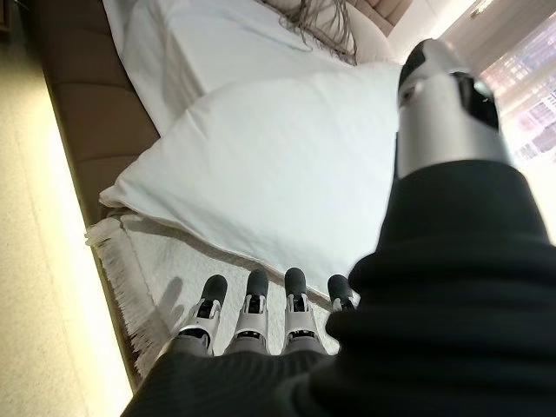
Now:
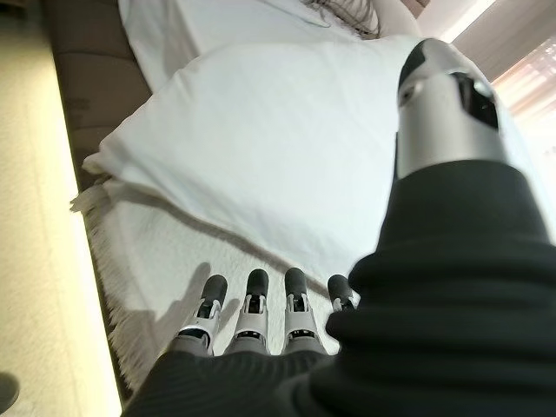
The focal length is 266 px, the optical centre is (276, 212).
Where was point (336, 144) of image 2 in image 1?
[334, 174]
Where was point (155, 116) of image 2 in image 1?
[171, 154]
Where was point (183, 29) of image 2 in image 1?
[182, 61]
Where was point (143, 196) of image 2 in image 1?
[161, 228]
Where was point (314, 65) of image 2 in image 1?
[308, 99]
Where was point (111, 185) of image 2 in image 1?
[129, 219]
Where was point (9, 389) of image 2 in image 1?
out of view
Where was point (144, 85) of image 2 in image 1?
[145, 115]
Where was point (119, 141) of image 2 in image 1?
[138, 177]
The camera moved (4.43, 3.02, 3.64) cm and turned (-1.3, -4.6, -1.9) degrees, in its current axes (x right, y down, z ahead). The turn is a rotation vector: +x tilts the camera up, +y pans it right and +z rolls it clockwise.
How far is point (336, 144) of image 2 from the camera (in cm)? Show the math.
Same point in image 1: (334, 174)
Lens distortion: small
With the camera's turn undone = (334, 174) rotated by (1.3, 4.6, 1.9) degrees = (358, 169)
Parallax in y = 169 - 144 = 25 px
Pixels from centre = 169 - 212 = -43 px
Depth = (focal length * move down - pixels from centre * move ahead) / parallax = (266 * 3.02 - (-43) * 3.64) / 25 = (803.32 - (-156.52)) / 25 = 959.84 / 25 = 38.4 cm
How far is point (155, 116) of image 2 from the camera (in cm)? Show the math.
Same point in image 1: (171, 154)
Lens distortion: small
With the camera's turn undone = (171, 154) rotated by (1.3, 4.6, 1.9) degrees = (197, 146)
Parallax in x = 197 - 155 = 42 px
Pixels from centre = 197 - 276 = -79 px
Depth = (focal length * move right - pixels from centre * move ahead) / parallax = (266 * 4.43 - (-79) * 3.64) / 42 = (1178.38 - (-287.56)) / 42 = 1465.94 / 42 = 34.9 cm
